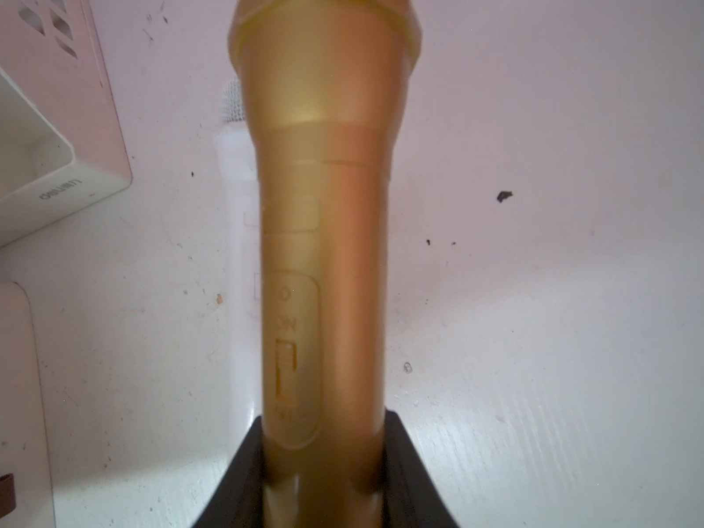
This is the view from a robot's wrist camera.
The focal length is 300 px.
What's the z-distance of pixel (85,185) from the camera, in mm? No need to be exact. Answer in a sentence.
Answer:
The picture puts pixel (85,185) at a depth of 182 millimetres.
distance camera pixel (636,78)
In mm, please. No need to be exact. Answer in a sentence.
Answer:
The z-distance from the camera to pixel (636,78) is 177 millimetres.
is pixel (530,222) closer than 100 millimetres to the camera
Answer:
no
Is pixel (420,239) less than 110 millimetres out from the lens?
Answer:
no
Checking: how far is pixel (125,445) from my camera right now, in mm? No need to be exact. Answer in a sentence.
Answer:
Measured from the camera, pixel (125,445) is 192 millimetres away.
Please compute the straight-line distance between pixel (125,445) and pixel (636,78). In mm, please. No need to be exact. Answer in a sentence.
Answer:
In the real scene, pixel (125,445) and pixel (636,78) are separated by 377 millimetres, point to point.
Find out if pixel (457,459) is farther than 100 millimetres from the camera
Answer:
yes
